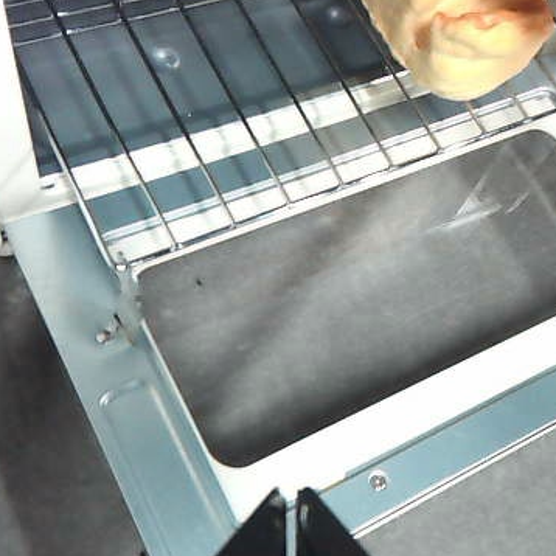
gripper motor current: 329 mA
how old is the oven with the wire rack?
i can't tell how old it is from the photo.
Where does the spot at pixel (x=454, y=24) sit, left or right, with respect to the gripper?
That's right.
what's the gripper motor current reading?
329 mA
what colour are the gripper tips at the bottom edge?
the gripper tips are black.
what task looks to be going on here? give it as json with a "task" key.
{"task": "putting a food-like item into a small oven or taking it out"}
